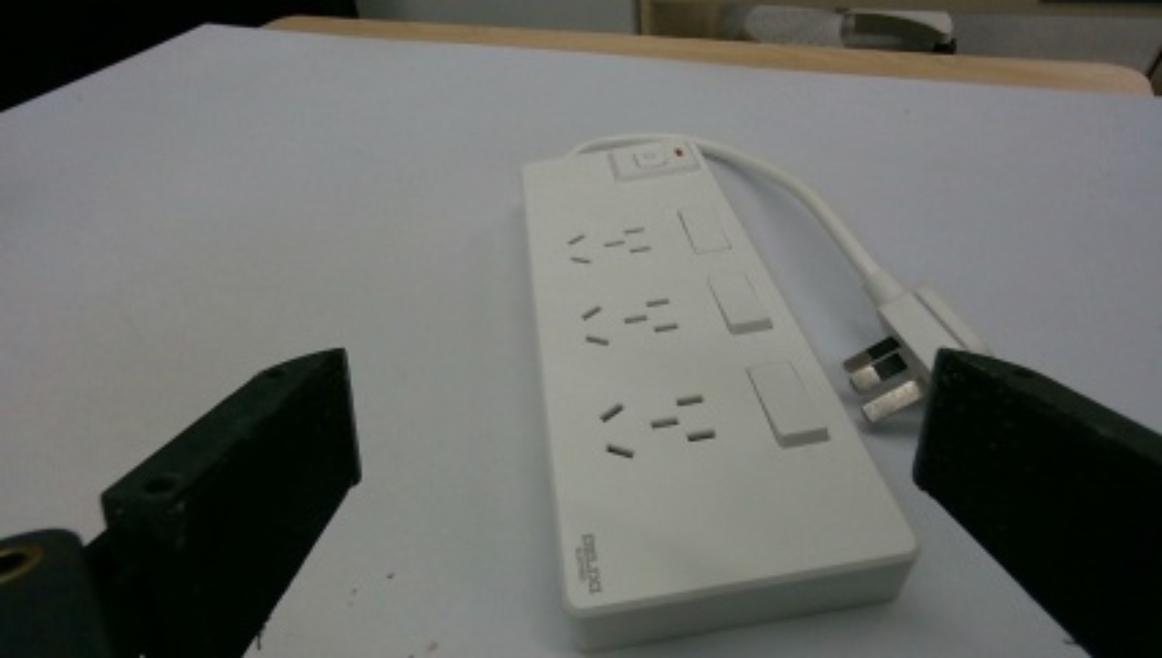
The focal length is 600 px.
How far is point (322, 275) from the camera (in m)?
0.282
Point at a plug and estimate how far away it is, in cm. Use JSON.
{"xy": [924, 327], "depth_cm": 17.6}
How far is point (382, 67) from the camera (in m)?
0.474
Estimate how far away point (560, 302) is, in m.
0.213
